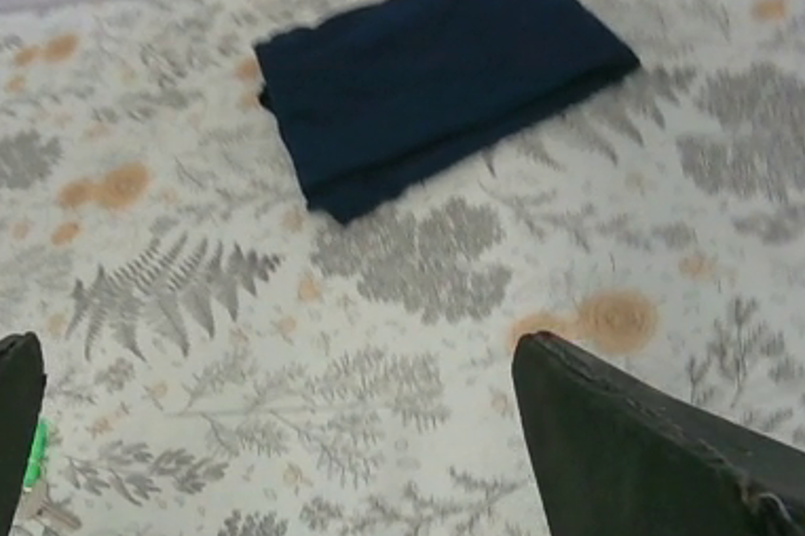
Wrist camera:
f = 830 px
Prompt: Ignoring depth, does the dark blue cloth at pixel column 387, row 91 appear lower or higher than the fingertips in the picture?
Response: Higher.

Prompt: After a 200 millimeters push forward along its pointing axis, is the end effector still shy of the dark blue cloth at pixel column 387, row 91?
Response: Yes.

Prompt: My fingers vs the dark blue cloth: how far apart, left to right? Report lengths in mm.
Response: 69 millimeters right.

